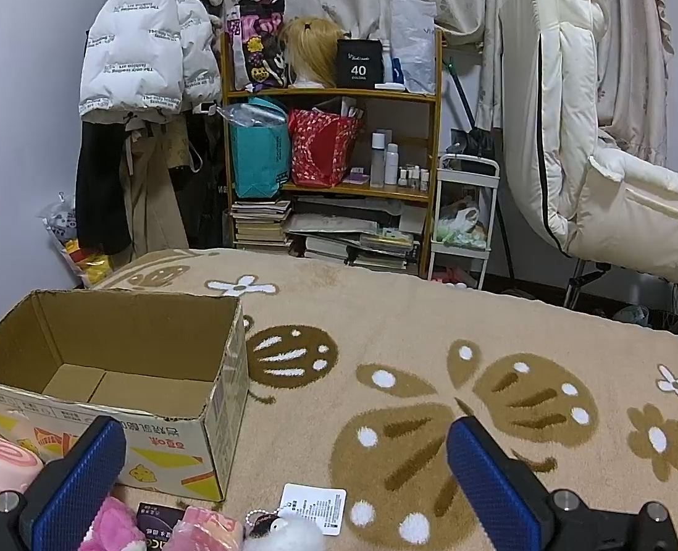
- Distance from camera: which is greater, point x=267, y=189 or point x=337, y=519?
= point x=267, y=189
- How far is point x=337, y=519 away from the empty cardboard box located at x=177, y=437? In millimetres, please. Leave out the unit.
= 141
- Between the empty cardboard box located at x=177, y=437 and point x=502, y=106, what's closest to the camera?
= empty cardboard box located at x=177, y=437
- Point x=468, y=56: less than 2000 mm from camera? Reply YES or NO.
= YES
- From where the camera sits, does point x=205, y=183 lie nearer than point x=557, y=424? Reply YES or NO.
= NO
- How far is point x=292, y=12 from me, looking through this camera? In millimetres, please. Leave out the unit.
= 1135
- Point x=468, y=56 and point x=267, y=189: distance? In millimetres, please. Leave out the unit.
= 885
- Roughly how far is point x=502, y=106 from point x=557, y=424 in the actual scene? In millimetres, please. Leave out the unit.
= 1055
